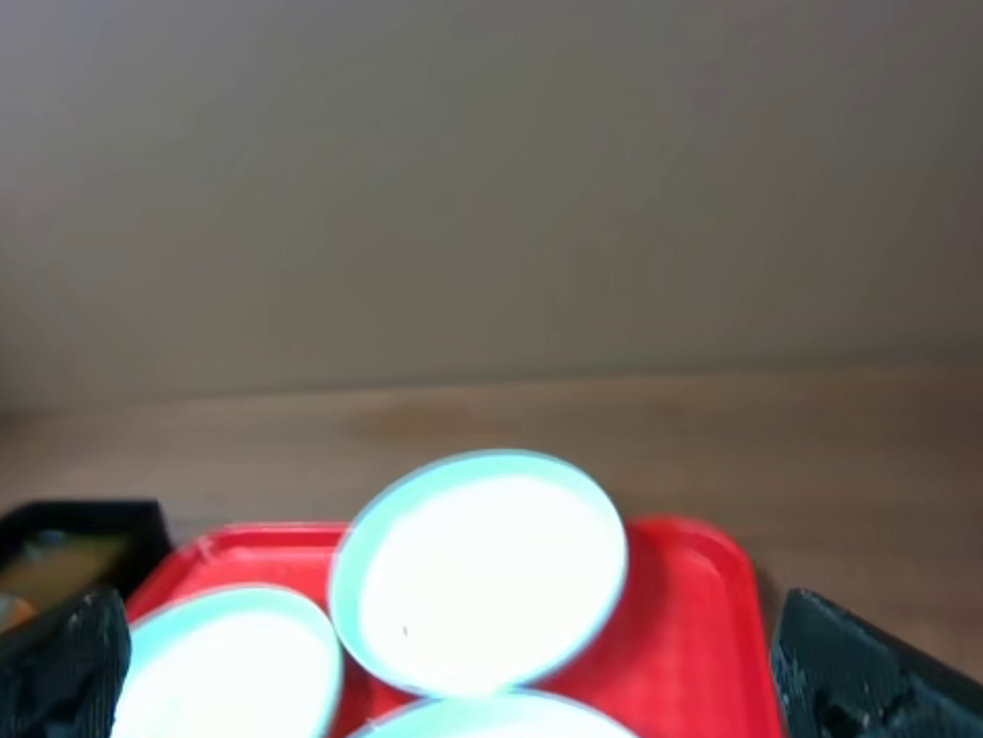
- For alignment with the red tray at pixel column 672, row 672, is a left correction of the hand required?
= no
- Is the plate at pixel column 483, row 554 on the left or right of the gripper as seen in the photo?
= right
- From the end effector's own viewpoint, up or down to point at the red tray?
= down
